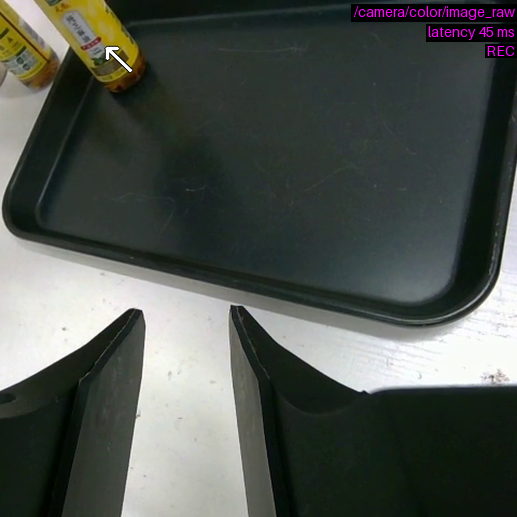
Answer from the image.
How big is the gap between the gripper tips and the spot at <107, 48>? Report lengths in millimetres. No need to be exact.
It's 263 mm.
